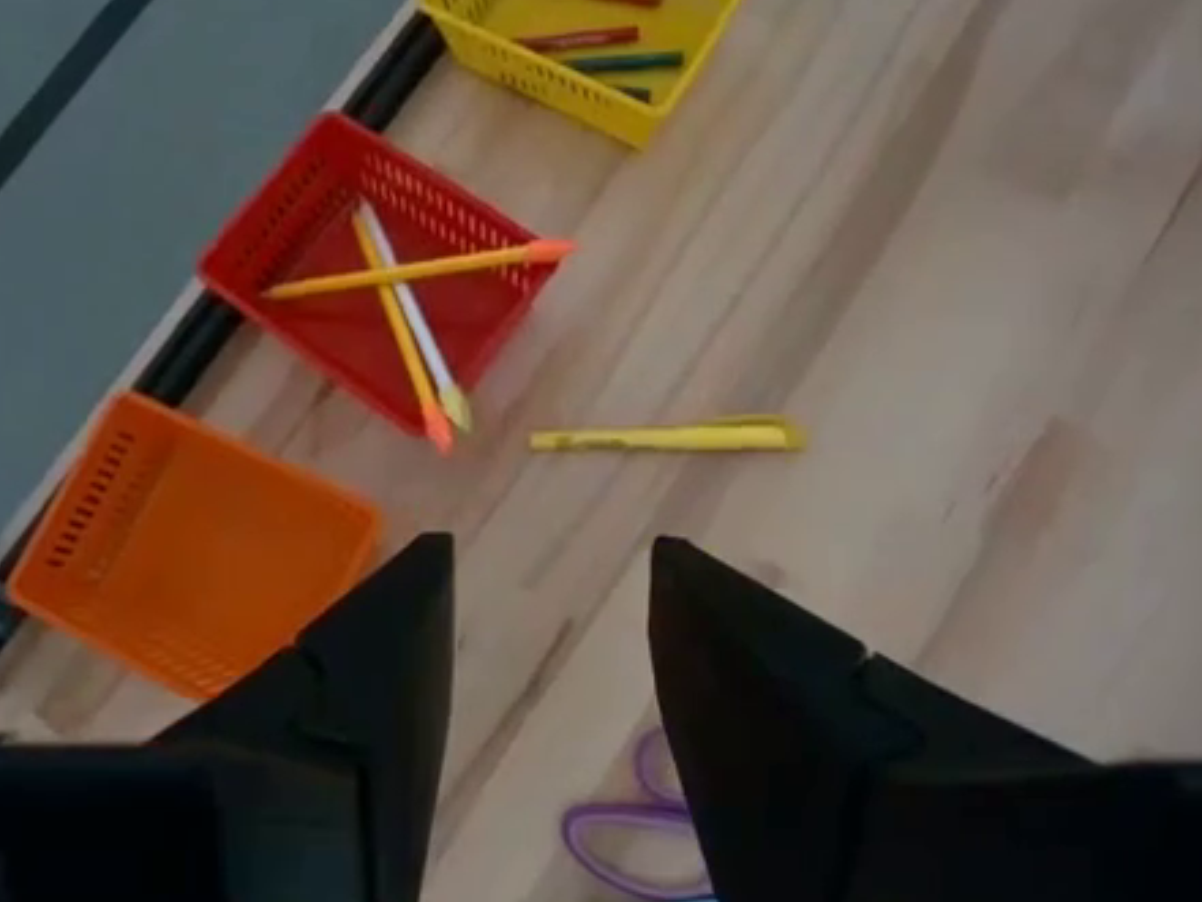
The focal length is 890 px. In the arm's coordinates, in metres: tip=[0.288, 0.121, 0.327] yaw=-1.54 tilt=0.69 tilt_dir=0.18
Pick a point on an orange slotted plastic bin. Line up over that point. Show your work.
Orange slotted plastic bin: at (186, 540)
Where the gripper would land: (593, 695)
Error right in the image ≈ -0.210 m
Error up in the image ≈ 0.077 m
Image right, in the arm's axes = (cos(yaw), sin(yaw)) = (cos(-1.54), sin(-1.54)) = (0.031, -1.000)
Image up, in the arm's axes = (-sin(yaw), cos(yaw)) = (1.000, 0.031)
Move = error right × image right + error up × image up = -0.210 × (0.031, -1.000) + 0.077 × (1.000, 0.031) = (0.070, 0.212) m
Goal = tip + move = (0.288, 0.121) + (0.070, 0.212) = (0.358, 0.333) m
Distance to move = √(0.070² + 0.212²) = 0.223 m
Lined up to begin with (within 0.02 m)? 0.223 ≥ 0.02, so no
